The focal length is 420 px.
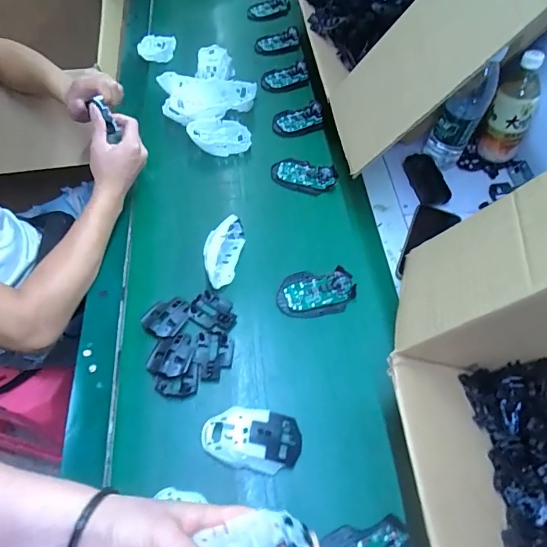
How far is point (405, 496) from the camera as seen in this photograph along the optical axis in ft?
1.599

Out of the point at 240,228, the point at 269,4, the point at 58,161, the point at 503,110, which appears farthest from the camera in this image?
the point at 269,4

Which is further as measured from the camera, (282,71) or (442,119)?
(282,71)

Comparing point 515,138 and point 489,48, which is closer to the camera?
point 489,48

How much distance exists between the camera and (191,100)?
783 mm

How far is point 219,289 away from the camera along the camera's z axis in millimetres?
615

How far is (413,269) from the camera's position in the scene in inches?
21.33

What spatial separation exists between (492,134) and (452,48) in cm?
30.6

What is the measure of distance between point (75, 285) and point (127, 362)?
0.131m

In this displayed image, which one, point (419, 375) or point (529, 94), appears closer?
point (419, 375)

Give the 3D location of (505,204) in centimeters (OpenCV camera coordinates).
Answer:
(26.2, -7.8, 48.0)

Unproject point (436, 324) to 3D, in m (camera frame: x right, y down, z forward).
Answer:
(0.165, 0.052, 0.428)

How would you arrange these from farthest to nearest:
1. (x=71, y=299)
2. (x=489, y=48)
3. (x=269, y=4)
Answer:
(x=269, y=4)
(x=71, y=299)
(x=489, y=48)

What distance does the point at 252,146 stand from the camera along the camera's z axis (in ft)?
2.584

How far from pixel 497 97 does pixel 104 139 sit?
64.6cm

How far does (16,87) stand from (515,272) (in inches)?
34.32

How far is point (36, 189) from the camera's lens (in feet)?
2.901

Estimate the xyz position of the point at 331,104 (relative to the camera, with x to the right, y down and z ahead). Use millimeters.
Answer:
(94, -272, 681)

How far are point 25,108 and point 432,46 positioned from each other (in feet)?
2.380

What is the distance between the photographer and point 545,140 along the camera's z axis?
75.2 cm

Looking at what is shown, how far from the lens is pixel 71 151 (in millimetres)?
846

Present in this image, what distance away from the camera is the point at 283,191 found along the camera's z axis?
29.10 inches

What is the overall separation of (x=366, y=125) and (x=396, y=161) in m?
0.196
